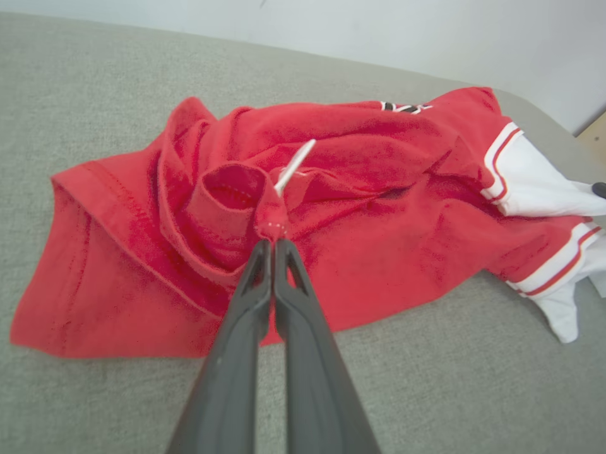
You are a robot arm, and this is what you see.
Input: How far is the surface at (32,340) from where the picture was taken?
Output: Estimated at 104 mm.
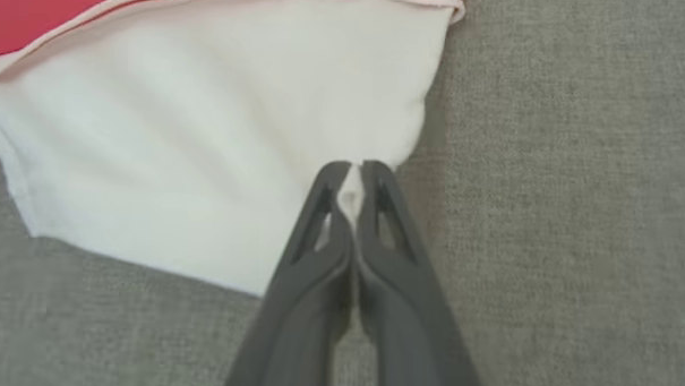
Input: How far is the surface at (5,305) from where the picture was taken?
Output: Estimated at 168 mm.
